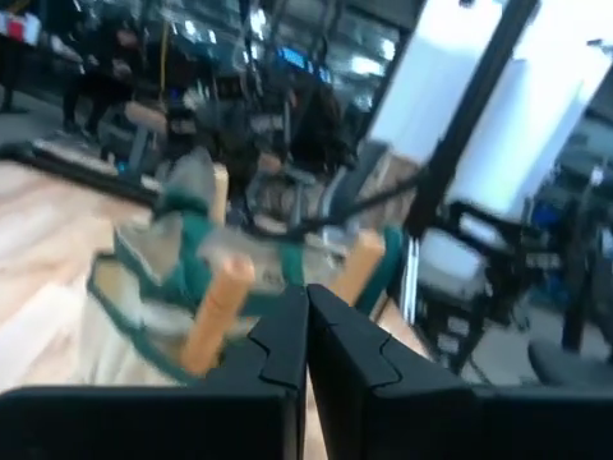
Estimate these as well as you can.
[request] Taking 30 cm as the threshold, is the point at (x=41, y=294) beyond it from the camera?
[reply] Yes
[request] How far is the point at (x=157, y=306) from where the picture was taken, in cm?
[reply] 27 cm
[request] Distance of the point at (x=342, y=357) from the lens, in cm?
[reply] 7 cm
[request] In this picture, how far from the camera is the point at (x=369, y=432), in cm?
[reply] 6 cm
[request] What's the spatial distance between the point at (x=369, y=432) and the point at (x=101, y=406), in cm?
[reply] 4 cm
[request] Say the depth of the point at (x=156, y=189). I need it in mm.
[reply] 913 mm
